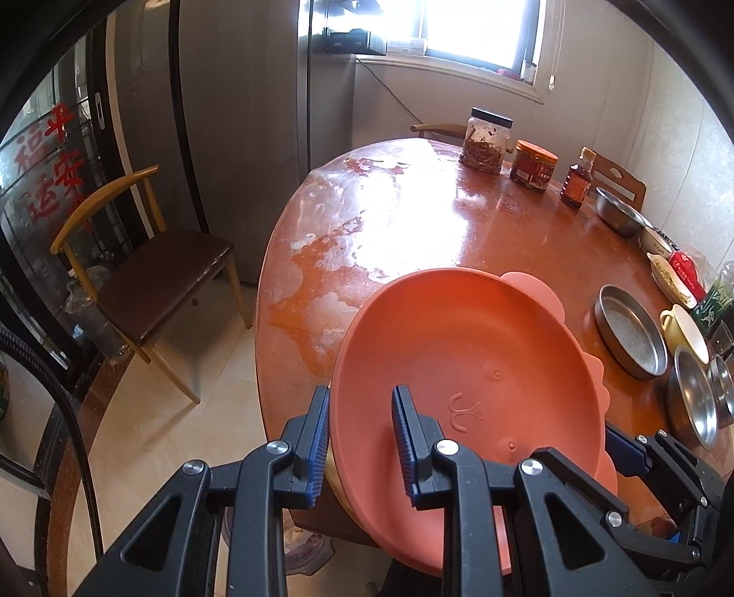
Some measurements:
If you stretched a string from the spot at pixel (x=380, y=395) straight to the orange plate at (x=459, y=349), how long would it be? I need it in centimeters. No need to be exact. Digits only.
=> 5
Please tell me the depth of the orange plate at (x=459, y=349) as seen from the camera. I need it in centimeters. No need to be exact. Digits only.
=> 15
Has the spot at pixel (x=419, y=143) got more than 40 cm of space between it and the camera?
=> Yep
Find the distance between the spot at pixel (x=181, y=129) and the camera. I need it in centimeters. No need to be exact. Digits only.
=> 67
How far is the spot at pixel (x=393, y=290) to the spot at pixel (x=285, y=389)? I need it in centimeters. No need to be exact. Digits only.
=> 10
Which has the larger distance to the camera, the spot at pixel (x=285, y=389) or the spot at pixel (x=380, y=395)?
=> spot at pixel (x=285, y=389)
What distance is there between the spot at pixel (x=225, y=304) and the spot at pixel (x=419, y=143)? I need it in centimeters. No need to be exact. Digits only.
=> 106
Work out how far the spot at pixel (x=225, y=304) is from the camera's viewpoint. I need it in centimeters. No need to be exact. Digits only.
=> 120
